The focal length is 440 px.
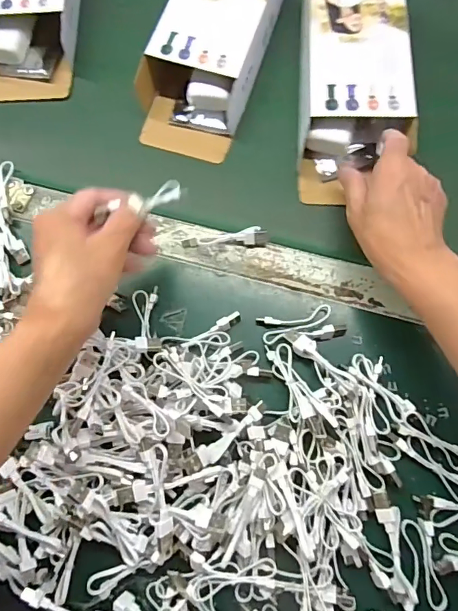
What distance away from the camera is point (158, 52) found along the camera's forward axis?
0.430m

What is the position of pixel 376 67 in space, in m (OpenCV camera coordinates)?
(0.142, -0.230, 0.419)

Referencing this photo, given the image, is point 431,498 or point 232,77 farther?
point 232,77

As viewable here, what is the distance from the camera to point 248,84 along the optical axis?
1.502ft

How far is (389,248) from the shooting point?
34.2 centimetres

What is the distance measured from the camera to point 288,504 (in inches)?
13.22

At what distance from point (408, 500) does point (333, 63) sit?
39.6 cm

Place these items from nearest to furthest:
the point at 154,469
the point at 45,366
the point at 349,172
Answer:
the point at 45,366
the point at 154,469
the point at 349,172

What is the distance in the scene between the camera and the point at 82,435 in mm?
340

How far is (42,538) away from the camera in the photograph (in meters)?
0.342

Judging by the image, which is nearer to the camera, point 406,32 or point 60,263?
point 60,263

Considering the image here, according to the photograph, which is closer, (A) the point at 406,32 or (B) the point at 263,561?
(B) the point at 263,561

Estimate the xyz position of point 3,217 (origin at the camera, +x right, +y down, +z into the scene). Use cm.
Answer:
(-21.4, -8.5, 42.1)

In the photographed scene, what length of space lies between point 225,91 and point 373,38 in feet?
0.507

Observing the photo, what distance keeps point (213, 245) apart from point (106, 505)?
239mm

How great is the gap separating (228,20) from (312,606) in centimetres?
52.0

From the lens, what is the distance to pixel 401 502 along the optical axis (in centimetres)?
35.7

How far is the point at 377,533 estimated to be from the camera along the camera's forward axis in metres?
0.347

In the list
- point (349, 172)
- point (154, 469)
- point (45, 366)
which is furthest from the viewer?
point (349, 172)

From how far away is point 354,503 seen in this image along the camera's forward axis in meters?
0.353

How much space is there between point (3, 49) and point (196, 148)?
0.237 metres

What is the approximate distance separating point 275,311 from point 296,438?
0.109 m

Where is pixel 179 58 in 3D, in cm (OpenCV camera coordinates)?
(-4.9, -24.5, 43.0)
